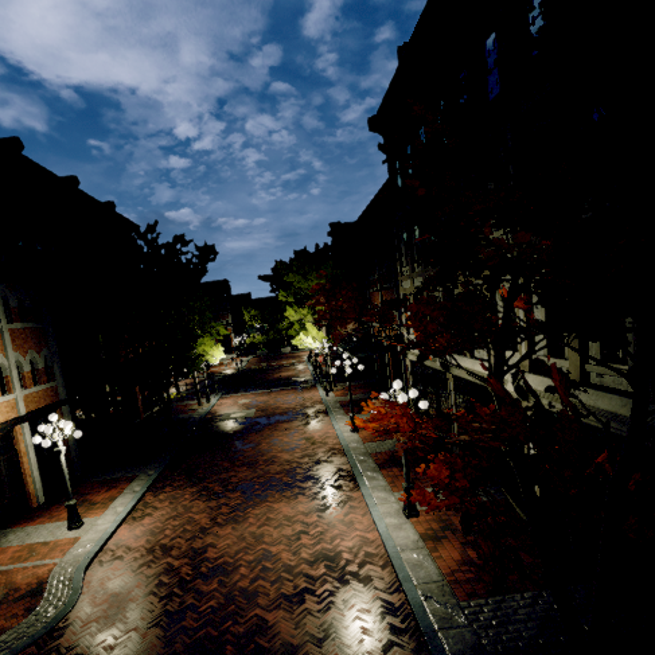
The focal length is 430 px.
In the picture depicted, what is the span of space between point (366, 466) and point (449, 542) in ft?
18.2

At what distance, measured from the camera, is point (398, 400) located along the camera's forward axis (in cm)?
1085

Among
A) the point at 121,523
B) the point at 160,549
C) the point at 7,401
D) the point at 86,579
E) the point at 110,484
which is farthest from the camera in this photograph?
the point at 110,484

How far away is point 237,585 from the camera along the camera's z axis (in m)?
9.16

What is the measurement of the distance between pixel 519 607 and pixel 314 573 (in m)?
4.20

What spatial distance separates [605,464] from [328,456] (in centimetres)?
1129

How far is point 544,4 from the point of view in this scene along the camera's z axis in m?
3.64

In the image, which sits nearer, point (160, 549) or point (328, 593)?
point (328, 593)

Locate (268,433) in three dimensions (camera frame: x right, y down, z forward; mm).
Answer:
(-3053, 5479, 21476)

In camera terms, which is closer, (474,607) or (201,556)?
(474,607)

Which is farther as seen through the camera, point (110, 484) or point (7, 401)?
point (110, 484)

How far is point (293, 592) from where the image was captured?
28.8 ft

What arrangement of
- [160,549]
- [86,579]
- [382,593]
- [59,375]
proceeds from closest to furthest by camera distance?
1. [382,593]
2. [86,579]
3. [160,549]
4. [59,375]

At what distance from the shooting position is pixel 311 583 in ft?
29.7

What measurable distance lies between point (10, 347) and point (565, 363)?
17.2 m

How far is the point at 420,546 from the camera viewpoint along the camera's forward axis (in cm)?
983

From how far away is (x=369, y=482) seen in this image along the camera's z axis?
45.3 feet

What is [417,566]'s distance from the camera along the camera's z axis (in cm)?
907

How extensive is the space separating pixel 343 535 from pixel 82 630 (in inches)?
244

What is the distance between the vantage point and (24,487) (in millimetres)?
14491

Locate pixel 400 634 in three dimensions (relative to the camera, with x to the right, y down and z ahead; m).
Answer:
(1.30, 5.51, 7.37)

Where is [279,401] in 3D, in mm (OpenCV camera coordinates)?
(-3400, 5198, 29354)

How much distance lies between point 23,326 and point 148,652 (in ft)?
44.1
